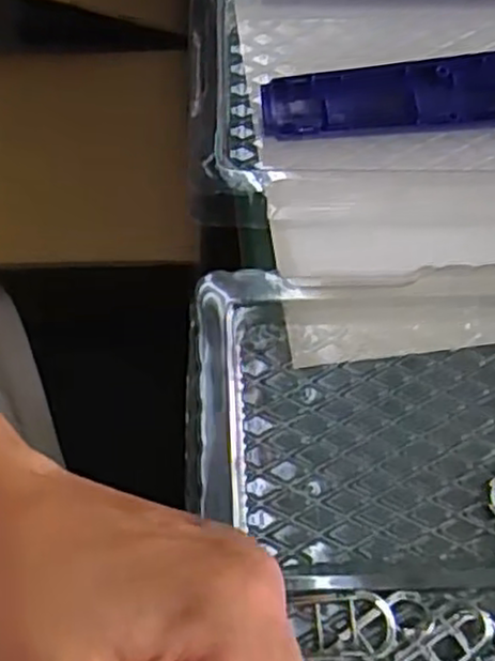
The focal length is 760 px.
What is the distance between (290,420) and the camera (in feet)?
1.045

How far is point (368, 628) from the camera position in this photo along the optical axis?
30.0 cm

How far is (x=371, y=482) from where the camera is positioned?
0.316m

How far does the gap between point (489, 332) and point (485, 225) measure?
5.3cm

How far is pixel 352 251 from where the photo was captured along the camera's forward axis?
35.4 cm

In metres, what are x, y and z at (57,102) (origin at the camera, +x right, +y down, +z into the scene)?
(-0.142, -0.170, 0.547)

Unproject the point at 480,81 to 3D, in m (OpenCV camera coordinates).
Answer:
(0.111, -0.118, 0.355)

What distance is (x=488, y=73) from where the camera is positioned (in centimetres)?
35.4

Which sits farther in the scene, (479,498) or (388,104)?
(388,104)

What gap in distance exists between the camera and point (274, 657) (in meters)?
0.198

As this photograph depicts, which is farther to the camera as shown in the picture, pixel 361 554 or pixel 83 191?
pixel 83 191

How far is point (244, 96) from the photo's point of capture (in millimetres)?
359

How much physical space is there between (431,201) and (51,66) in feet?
1.033

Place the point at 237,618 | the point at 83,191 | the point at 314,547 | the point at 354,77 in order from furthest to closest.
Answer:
the point at 83,191 → the point at 354,77 → the point at 314,547 → the point at 237,618

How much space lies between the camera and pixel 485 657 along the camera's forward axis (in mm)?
295

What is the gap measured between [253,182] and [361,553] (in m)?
0.154

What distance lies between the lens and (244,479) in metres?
0.310

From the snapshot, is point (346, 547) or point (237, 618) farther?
point (346, 547)

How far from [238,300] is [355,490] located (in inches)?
3.51

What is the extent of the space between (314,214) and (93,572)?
196 mm

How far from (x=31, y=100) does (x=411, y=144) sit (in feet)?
1.029

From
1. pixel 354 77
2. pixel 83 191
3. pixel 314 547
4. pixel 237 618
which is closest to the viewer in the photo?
pixel 237 618

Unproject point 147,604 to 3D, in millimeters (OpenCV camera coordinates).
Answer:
(-25, 67, 195)
